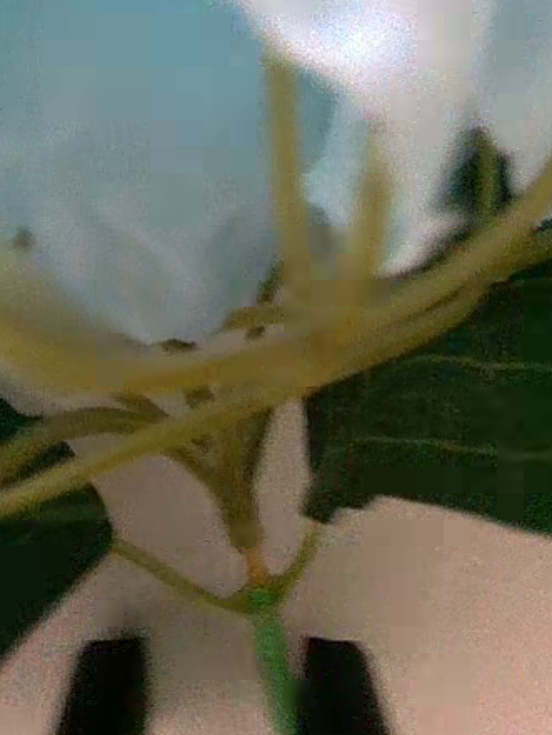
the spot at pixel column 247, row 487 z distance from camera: 0.099 m
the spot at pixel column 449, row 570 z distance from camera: 0.113 m
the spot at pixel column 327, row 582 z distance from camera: 0.108 m
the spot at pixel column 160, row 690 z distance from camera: 0.107 m
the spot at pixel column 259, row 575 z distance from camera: 0.105 m
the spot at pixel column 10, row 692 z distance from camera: 0.101 m
